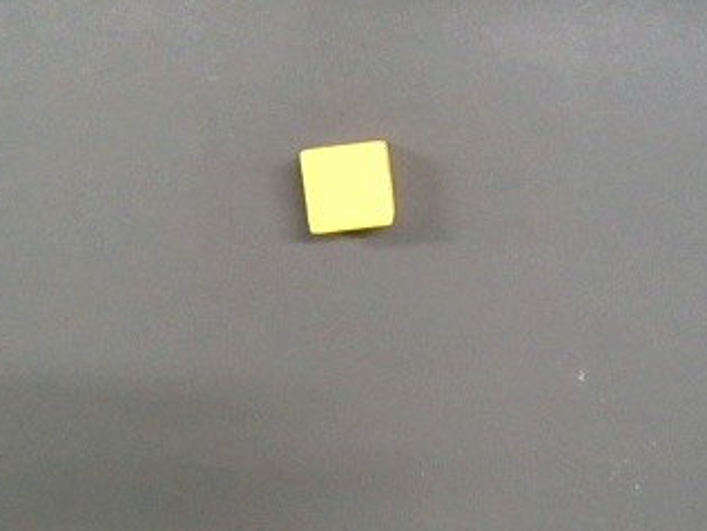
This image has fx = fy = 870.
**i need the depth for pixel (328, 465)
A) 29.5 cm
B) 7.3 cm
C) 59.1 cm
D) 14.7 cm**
C

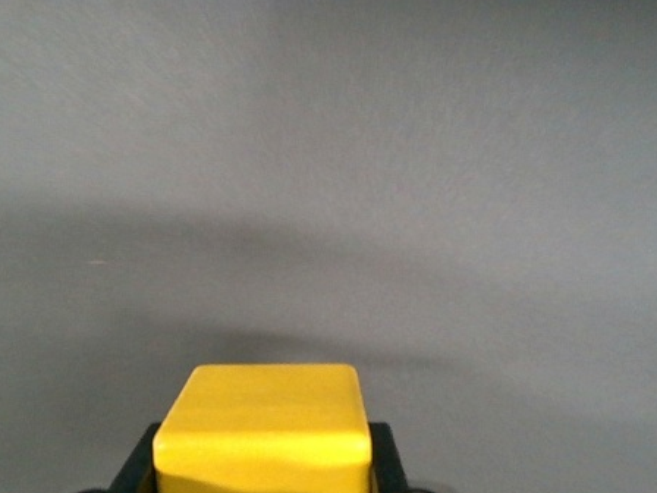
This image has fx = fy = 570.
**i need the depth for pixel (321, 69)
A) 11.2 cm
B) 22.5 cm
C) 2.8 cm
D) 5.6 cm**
B

